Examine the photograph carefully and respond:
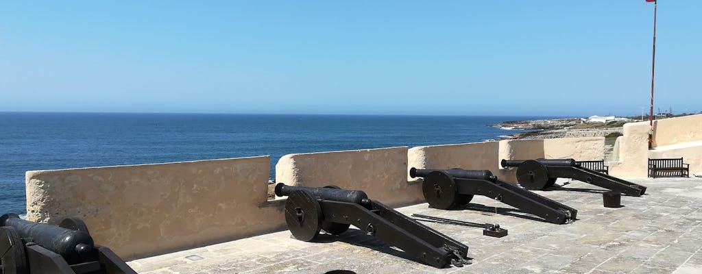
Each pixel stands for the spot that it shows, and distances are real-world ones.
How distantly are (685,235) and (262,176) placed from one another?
15.0 feet

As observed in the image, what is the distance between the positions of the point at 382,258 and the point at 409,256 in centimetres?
25

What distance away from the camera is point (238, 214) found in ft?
20.5

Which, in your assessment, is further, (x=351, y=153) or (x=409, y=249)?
(x=351, y=153)

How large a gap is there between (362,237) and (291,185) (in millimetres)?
1143

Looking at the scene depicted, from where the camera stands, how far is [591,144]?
12469 millimetres

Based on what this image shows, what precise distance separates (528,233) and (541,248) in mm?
779

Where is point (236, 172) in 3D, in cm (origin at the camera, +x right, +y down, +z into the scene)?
(-122, 38, 621)

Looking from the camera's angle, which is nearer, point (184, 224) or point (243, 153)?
point (184, 224)

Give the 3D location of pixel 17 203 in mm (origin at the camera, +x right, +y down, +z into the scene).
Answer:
(-14381, 2853, 25234)

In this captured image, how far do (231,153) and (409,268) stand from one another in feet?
168

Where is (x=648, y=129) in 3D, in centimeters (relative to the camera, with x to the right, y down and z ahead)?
(655, -17, 1288)

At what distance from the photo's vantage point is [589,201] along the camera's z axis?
8.91 metres

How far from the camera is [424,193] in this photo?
27.1 feet

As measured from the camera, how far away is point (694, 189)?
10195 millimetres

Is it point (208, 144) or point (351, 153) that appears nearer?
point (351, 153)

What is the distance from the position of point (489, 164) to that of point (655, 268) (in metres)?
5.47

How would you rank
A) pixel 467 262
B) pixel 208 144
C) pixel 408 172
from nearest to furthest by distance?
pixel 467 262, pixel 408 172, pixel 208 144

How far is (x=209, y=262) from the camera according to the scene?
5.12 metres

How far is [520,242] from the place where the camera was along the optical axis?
19.1 feet

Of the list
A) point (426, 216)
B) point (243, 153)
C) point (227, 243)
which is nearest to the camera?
point (227, 243)

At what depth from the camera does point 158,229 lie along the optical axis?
5.55 m

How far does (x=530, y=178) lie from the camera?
1027 centimetres
